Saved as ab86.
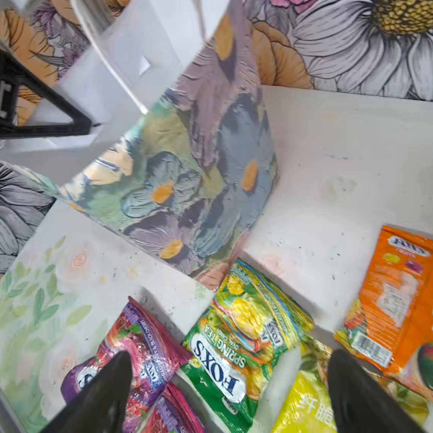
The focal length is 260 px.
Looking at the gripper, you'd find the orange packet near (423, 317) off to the right in this shot.
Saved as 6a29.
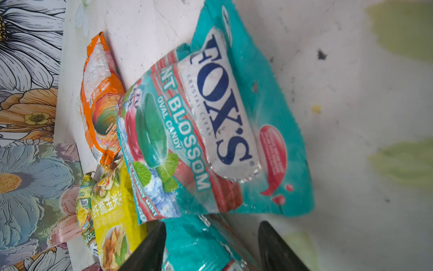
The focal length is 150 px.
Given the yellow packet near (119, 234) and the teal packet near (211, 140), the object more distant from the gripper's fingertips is the yellow packet.
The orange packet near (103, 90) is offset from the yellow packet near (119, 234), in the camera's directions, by 2.7 cm to the left, 16.6 cm up and 0.9 cm forward.
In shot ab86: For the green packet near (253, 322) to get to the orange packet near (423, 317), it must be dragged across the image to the right.
